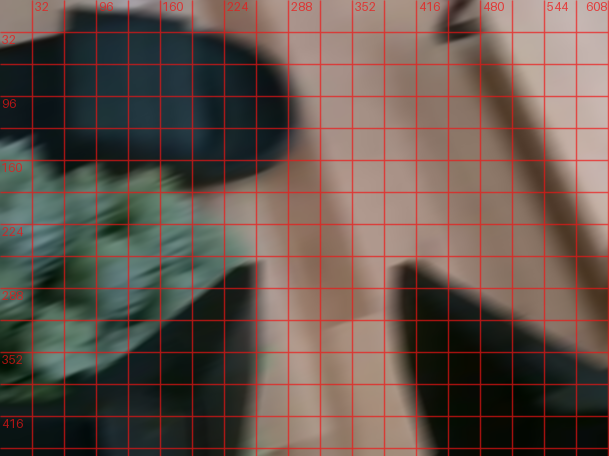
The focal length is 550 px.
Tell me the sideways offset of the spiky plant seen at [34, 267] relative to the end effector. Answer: 86 millimetres to the left, more or less.
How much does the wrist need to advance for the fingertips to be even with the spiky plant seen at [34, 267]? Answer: Close to 51 millimetres.
